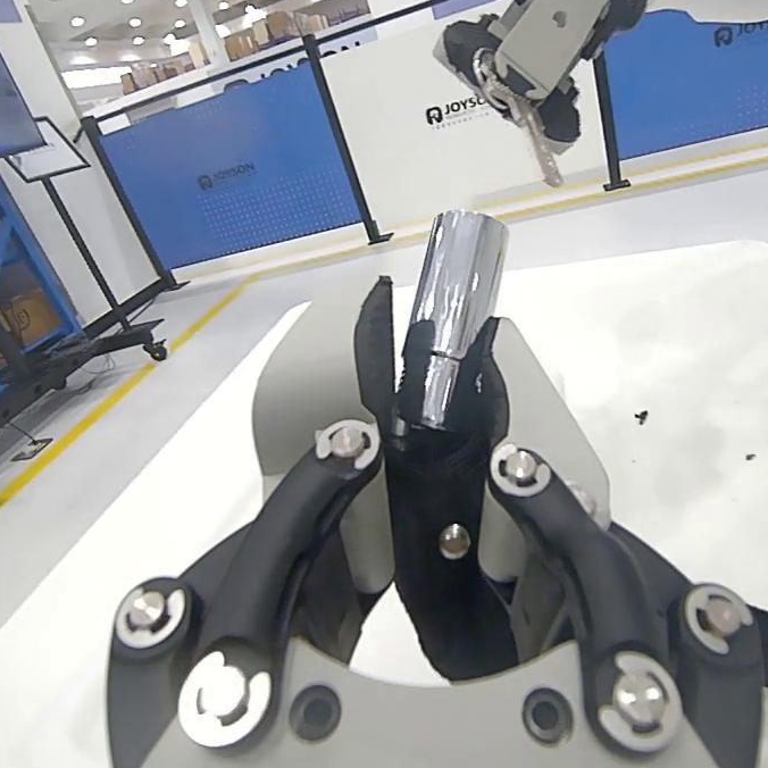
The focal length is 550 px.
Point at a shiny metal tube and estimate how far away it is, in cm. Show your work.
Position in the image: (455, 290)
Edges: (413, 311), (482, 326)
Size in the image = sqrt((482 - 413)**2 + (326 - 311)**2) = 71 px
True size ~ 1.7 cm
Depth = focal length * true size / size in the image = 550 * 1.7 / 71 = 13.2 cm
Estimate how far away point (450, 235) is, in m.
0.13
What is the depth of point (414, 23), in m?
3.13
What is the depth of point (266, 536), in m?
0.08
